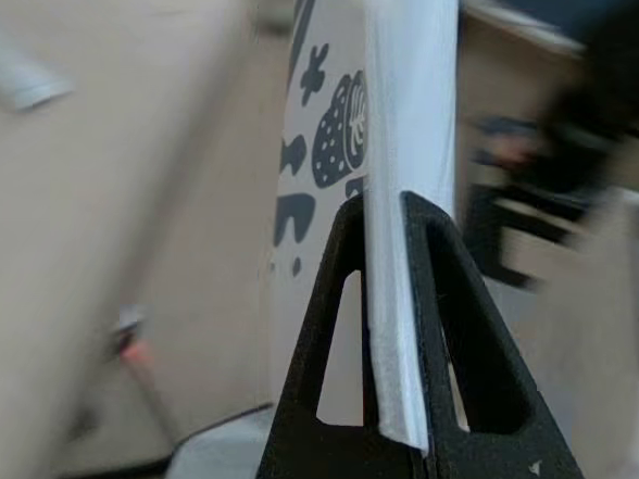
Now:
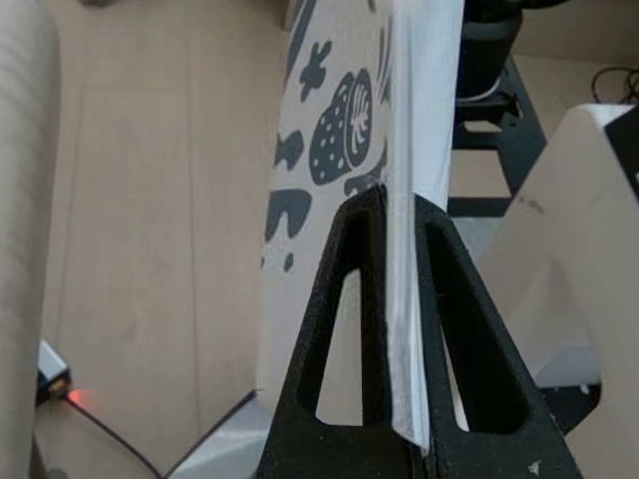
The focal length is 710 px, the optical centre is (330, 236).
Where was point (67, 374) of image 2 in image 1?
[133, 329]
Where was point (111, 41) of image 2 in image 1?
[275, 68]
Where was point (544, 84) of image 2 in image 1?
out of view
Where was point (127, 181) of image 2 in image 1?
[244, 188]
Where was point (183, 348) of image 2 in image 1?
[238, 345]
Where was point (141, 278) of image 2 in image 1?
[226, 273]
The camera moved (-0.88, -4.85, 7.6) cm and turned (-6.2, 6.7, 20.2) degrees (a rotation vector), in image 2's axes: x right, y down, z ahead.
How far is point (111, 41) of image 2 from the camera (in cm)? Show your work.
Same point in image 1: (275, 68)
Lens distortion: small
Corrected for the turn = (275, 68) rotated by (6.2, -6.7, -20.2) degrees = (117, 28)
Disparity in y = 28 - 41 = -13 px
Pixels from centre = 28 - 236 = -208 px
Depth = (focal length × move down - pixels from centre × move ahead) / disparity = (710 × (-4.85) - (-208) × 7.6) / (-13) = (-3443.5 - (-1580.8)) / (-13) = -1862.7 / (-13) = 143.3 cm
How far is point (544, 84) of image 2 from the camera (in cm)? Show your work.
Same point in image 1: out of view, so can't triangulate
Estimated depth ≈ 164.3 cm
